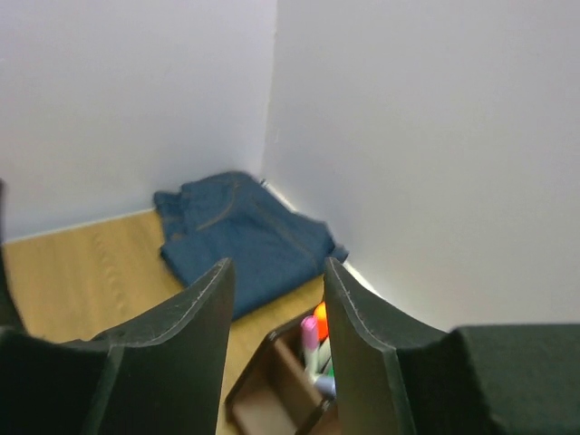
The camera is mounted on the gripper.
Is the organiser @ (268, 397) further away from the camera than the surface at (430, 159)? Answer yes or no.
No
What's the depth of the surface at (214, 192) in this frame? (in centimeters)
68
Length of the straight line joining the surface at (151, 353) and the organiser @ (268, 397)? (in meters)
0.34
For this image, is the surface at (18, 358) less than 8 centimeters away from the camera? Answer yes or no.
Yes
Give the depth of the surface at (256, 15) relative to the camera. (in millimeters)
595
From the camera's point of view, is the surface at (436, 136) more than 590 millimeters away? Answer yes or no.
No
